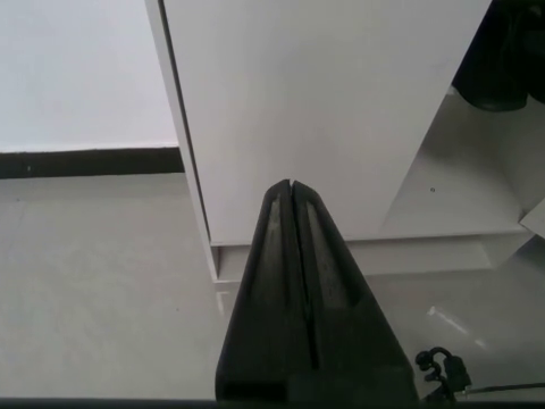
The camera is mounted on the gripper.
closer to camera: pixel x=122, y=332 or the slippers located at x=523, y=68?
the slippers located at x=523, y=68
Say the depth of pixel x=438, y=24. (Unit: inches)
9.9 inches
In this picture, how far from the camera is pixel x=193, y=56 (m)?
0.248 metres
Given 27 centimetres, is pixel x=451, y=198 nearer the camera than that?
no
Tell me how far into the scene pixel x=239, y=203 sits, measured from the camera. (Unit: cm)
37.9 centimetres
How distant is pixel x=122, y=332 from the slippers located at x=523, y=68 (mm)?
537 millimetres
